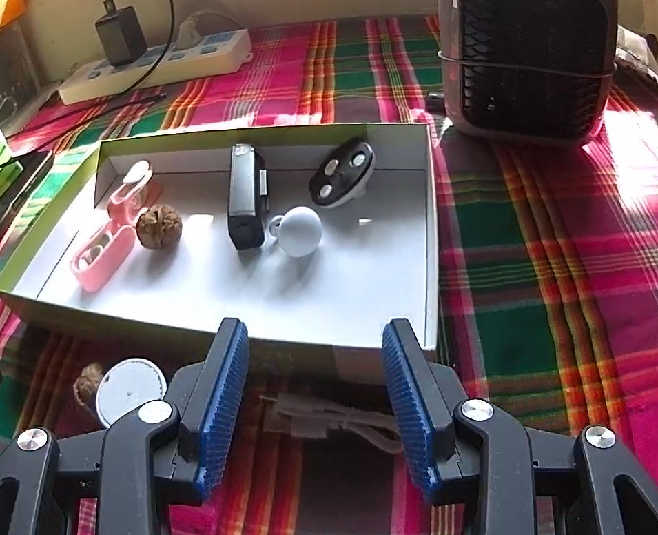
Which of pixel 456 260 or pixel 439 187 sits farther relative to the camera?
pixel 439 187

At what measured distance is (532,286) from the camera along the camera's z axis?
0.197 m

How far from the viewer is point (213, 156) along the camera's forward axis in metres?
0.276

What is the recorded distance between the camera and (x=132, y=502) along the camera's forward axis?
2.20 inches

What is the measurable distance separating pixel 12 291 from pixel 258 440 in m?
0.175

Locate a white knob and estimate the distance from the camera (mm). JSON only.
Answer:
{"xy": [301, 231], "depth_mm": 215}

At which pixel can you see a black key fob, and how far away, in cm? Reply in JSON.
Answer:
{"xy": [342, 173], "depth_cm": 23.8}

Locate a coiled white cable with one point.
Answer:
(335,420)

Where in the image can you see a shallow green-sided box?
(425, 244)

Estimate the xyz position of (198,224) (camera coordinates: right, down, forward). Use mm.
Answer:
(-82, -26, 255)

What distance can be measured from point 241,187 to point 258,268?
0.152ft

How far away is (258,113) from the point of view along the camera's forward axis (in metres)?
0.333

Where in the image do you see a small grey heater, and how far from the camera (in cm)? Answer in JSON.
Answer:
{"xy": [528, 44], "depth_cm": 20.5}

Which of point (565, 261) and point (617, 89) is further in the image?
point (617, 89)

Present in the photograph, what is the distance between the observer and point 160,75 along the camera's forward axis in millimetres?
411

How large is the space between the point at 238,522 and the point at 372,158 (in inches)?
7.59

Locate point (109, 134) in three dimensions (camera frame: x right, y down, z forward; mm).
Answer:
(-216, -127, 362)

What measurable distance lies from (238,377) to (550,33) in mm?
241

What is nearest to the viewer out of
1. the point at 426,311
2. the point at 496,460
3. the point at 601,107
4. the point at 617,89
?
the point at 496,460

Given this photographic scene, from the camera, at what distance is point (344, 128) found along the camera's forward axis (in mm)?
246

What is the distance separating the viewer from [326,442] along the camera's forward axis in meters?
0.166

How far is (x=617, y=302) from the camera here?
0.599ft

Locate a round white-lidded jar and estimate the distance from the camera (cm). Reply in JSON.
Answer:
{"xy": [129, 385], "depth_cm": 15.5}
